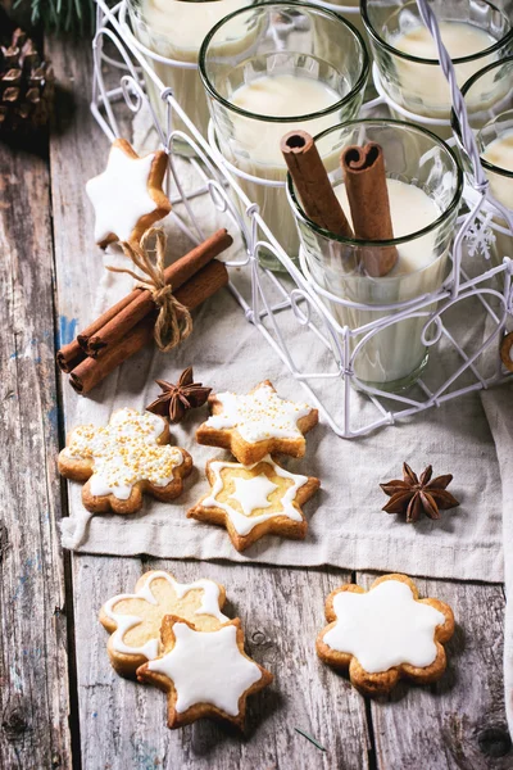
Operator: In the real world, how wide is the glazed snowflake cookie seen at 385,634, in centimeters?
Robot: 5.2 cm
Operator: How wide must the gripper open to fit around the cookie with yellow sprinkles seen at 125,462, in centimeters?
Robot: 5.9 cm
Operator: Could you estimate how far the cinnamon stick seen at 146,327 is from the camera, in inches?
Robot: 29.0 in
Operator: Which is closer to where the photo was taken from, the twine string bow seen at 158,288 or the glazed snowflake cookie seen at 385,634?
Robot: the glazed snowflake cookie
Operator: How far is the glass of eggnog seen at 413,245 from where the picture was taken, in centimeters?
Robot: 64.7 cm
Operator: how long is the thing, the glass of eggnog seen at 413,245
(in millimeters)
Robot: 113 mm
